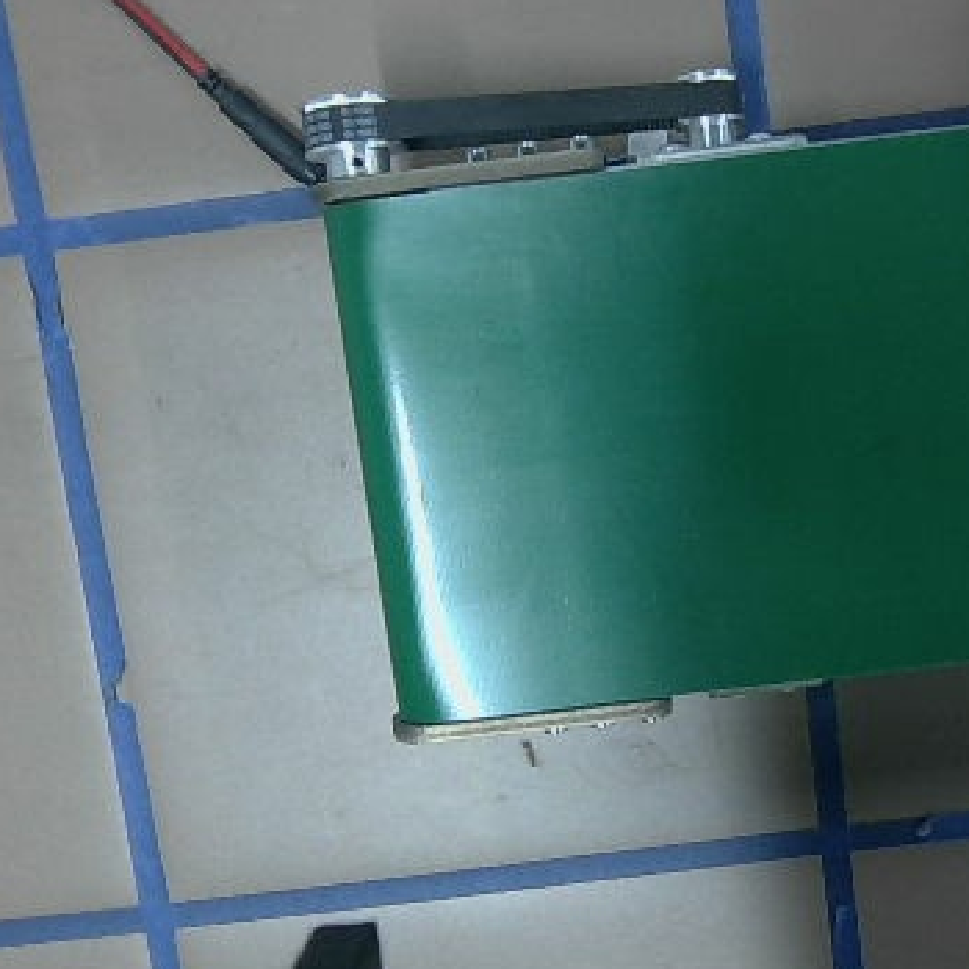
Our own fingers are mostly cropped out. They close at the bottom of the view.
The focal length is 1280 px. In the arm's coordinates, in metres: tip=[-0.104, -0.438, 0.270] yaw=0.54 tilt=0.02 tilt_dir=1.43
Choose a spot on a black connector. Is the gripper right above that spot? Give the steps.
Black connector: at (278, 139)
Spot straight below the gripper: (705, 615)
Gap right in the picture: about -0.132 m
Gap up in the picture: about 0.145 m
Picture right, in the arm's axes = (cos(yaw), sin(yaw)) = (cos(0.54), sin(0.54)) = (0.858, 0.514)
Picture up, in the arm's axes = (-sin(yaw), cos(yaw)) = (-0.514, 0.858)
Move = gap right * picture right + gap up * picture up = -0.132 * (0.858, 0.514) + 0.145 * (-0.514, 0.858) = (-0.188, 0.057) m
New position = tip + move = (-0.104, -0.438) + (-0.188, 0.057) = (-0.292, -0.381) m
Distance to move = sqrt((-0.188)^2 + 0.057^2) = 0.196 m
Lined up (within 0.02 m)? 0.196 >= 0.02, so no
